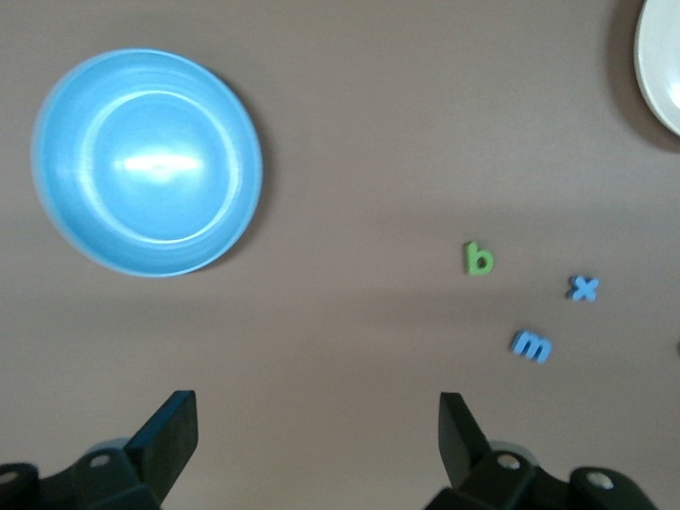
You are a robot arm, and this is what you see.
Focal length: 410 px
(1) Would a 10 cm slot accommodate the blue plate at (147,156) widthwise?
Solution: no
